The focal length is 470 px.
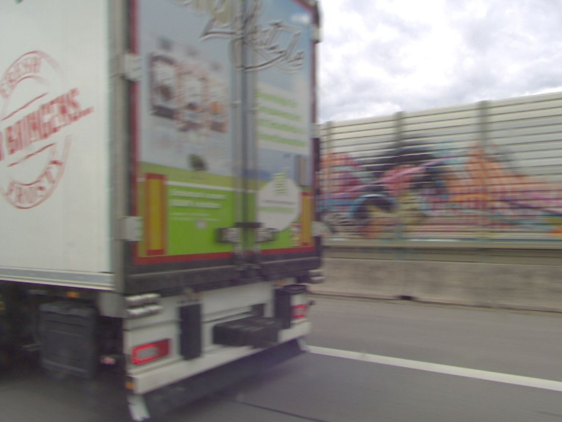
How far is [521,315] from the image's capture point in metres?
8.14

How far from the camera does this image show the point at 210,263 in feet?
8.96

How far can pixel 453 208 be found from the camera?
10553mm

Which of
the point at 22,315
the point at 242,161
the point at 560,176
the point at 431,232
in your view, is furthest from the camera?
the point at 431,232

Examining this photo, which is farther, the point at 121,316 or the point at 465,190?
the point at 465,190

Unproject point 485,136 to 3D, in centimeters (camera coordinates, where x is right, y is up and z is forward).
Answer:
(457, 161, 1023)

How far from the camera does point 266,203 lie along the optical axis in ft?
9.57

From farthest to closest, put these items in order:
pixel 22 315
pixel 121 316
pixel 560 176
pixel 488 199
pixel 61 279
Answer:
1. pixel 488 199
2. pixel 560 176
3. pixel 121 316
4. pixel 22 315
5. pixel 61 279

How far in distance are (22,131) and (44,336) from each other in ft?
5.37

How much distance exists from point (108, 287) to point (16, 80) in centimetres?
189

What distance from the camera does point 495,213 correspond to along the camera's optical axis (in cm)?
1001

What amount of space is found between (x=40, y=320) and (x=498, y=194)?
9130 millimetres

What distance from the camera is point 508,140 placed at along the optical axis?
9.97 meters

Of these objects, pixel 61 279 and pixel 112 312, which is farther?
pixel 112 312

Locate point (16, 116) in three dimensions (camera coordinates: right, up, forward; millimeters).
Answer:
(-2115, 726, 3931)

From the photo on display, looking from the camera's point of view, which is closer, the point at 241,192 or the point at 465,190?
the point at 241,192

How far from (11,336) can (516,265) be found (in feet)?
30.3

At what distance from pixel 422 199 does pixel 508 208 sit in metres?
1.93

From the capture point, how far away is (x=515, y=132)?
9.90 metres

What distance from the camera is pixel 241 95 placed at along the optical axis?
2950 mm

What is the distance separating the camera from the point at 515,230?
9790 mm

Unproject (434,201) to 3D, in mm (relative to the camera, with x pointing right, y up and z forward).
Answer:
(3629, 201, 10817)

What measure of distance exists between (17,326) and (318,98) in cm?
293
